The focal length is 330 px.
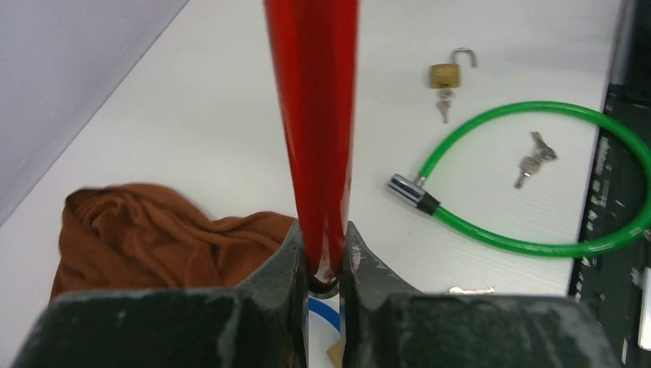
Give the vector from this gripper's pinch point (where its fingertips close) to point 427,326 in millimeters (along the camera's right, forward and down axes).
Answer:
(12, -117, -5)

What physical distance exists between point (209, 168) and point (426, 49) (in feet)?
1.131

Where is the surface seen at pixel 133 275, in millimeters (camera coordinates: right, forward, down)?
(-232, 386, 106)

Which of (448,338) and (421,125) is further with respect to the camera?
(421,125)

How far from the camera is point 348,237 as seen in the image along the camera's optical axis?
4.63 inches

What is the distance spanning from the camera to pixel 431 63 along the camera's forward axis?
45.2 centimetres

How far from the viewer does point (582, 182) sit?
0.341m

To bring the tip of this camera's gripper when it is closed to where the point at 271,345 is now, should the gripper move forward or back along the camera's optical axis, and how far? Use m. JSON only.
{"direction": "back", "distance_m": 0.096}

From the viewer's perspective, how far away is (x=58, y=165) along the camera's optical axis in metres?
0.521

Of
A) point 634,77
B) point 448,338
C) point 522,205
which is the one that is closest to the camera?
point 448,338

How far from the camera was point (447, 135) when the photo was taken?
39.8cm

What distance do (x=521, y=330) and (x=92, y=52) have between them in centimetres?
71.4

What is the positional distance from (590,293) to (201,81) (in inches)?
22.46

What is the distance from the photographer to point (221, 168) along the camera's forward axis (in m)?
0.448

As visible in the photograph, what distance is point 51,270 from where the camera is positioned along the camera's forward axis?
43.2cm

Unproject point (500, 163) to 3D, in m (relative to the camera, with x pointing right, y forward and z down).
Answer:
(0.190, 0.368, -0.024)

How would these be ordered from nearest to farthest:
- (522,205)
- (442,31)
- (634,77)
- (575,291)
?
(575,291) → (522,205) → (634,77) → (442,31)

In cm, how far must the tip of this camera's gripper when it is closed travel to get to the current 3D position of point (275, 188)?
27.5

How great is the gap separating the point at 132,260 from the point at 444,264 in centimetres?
36.3

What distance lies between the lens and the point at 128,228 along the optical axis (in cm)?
42.1

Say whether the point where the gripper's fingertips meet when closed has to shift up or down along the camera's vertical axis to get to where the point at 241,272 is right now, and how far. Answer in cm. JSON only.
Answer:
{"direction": "down", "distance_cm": 7.8}

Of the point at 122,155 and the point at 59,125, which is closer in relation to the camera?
the point at 122,155

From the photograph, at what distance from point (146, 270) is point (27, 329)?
0.552 feet

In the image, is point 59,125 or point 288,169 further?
point 59,125

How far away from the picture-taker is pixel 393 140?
410 millimetres

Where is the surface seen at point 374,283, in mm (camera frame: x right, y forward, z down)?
(10, 80, 24)

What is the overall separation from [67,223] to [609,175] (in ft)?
2.016
